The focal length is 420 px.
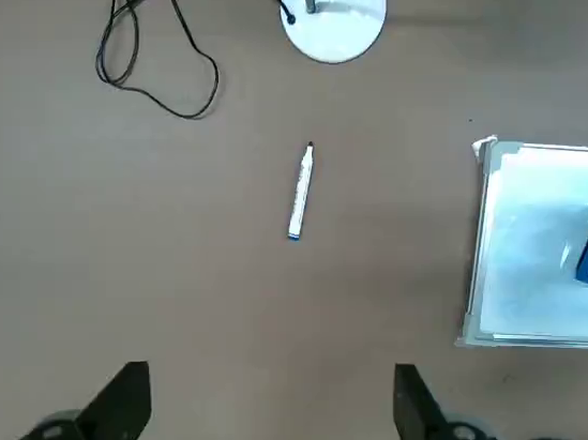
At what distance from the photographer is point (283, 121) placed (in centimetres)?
57.4

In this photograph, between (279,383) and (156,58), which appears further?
(279,383)

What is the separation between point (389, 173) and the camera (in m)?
0.583

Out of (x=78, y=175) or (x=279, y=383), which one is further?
(x=279, y=383)

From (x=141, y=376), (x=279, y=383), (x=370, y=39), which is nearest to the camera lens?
(x=141, y=376)

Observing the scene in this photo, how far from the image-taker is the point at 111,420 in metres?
0.110

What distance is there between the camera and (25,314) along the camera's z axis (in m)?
0.600

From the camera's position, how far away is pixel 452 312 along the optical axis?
0.607m

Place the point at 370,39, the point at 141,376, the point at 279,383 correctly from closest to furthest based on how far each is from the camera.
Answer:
the point at 141,376
the point at 370,39
the point at 279,383

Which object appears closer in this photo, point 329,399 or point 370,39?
point 370,39

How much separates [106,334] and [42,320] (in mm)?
95

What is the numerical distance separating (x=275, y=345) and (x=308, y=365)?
0.059 meters

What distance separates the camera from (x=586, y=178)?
0.581m

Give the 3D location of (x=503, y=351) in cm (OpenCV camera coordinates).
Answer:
(31.7, 19.9, 61.5)

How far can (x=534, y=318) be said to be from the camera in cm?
60.3

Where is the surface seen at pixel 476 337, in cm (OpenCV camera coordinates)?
(26.8, 17.3, 60.1)

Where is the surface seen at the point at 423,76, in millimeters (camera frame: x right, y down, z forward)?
(176, -195, 569)

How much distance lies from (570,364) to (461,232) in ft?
0.898

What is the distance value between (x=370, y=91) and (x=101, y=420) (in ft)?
1.770

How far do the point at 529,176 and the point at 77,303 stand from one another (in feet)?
2.201

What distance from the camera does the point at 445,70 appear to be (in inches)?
22.37

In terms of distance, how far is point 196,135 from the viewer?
0.575 meters

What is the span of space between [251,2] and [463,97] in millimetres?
313
